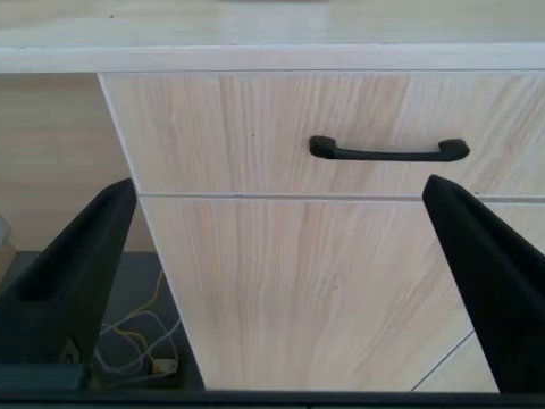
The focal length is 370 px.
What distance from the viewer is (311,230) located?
0.426m

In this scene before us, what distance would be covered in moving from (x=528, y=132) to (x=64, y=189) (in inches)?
40.79

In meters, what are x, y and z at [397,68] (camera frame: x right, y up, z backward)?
(0.087, 0.096, -0.265)

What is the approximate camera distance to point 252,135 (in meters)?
0.309

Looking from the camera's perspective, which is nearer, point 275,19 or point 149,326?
point 275,19

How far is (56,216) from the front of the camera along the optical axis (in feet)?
3.545

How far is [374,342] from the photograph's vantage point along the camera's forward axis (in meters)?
0.680

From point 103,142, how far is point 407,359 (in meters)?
0.826

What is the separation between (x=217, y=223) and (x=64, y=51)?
0.221 meters

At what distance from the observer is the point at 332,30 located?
277mm

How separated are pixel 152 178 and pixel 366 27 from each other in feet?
0.730

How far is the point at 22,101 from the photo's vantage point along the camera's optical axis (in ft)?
2.582

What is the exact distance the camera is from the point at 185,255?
461mm

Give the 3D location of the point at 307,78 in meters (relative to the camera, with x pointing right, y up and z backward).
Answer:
(0.024, 0.090, -0.267)

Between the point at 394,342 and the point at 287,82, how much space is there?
1.870 ft

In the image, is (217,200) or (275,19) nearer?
(275,19)

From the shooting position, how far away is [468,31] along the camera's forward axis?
285 mm

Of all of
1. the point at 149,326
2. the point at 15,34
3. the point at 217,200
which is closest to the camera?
the point at 15,34

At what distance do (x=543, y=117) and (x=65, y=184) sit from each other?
1032 millimetres

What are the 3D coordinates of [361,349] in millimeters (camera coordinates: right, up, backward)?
(164, -271, -704)

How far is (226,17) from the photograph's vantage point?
282mm

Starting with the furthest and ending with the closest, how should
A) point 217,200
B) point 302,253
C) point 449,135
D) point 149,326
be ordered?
1. point 149,326
2. point 302,253
3. point 217,200
4. point 449,135

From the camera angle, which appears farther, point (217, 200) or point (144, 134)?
point (217, 200)
